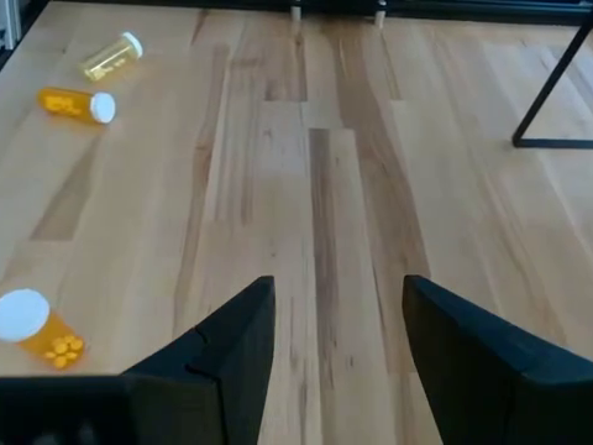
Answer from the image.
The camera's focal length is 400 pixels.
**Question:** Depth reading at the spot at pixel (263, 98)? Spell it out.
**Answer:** four hundred ten millimetres

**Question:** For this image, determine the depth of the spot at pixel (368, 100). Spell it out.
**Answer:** four hundred sixteen millimetres

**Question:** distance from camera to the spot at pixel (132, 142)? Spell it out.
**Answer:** three hundred sixty-four millimetres

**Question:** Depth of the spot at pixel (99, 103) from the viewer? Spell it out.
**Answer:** three hundred sixty-six millimetres

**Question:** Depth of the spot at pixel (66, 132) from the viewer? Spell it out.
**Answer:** three hundred sixty-seven millimetres

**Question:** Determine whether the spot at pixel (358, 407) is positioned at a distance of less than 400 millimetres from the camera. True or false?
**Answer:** true

